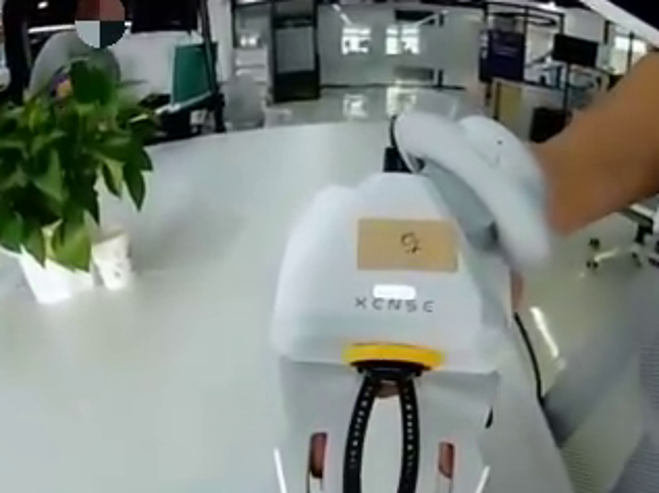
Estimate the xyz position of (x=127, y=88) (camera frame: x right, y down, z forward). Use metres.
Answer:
(-0.291, -0.243, 0.567)

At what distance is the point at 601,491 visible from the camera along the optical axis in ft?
0.88

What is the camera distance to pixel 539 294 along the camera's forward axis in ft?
6.03

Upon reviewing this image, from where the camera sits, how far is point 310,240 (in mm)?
118

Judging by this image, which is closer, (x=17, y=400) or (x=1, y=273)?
(x=17, y=400)

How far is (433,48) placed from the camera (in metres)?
5.46

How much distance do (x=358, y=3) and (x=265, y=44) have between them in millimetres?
1353

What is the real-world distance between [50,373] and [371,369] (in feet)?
1.58

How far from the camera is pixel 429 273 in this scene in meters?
0.10

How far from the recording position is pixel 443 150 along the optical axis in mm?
119

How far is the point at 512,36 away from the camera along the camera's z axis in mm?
5191

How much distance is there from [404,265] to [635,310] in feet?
0.96

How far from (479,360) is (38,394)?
1.602 feet

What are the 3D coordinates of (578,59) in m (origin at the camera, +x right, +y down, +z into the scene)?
(2.612, -2.233, 3.986)

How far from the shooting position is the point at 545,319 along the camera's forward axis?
1.66 m

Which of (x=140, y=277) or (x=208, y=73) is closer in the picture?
(x=140, y=277)
